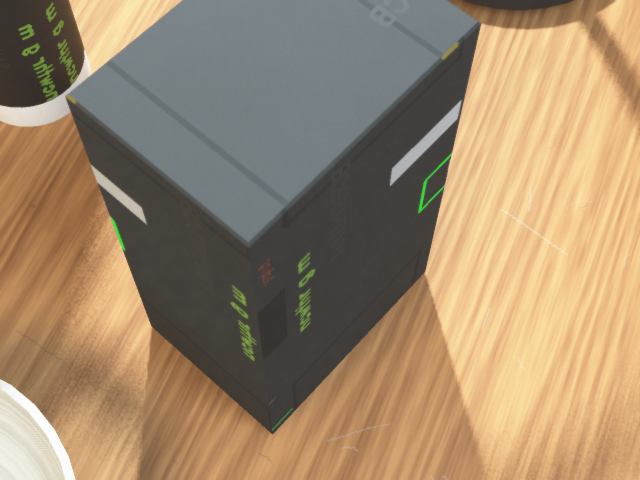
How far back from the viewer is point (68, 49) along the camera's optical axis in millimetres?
435

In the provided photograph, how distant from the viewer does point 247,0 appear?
28.5 centimetres

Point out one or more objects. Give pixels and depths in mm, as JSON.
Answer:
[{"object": "box", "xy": [277, 176], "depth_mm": 259}]

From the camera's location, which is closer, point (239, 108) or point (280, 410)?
point (239, 108)

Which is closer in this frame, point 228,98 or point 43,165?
point 228,98

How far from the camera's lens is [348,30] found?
0.280 metres

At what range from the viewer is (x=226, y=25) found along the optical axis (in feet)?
0.921

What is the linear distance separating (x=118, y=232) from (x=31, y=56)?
12.0 cm

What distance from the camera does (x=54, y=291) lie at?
1.383 ft

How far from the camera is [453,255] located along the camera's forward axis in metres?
0.430

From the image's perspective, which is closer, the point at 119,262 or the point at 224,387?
the point at 224,387

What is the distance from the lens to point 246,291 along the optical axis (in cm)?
27.9

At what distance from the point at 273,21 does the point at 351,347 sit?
0.537ft

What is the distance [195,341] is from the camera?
373 millimetres

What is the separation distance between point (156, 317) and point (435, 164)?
0.421ft

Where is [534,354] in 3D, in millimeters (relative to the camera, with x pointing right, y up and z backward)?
(86, -46, -410)

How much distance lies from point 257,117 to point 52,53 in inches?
7.49

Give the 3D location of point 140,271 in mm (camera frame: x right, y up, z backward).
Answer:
(-62, -11, -356)
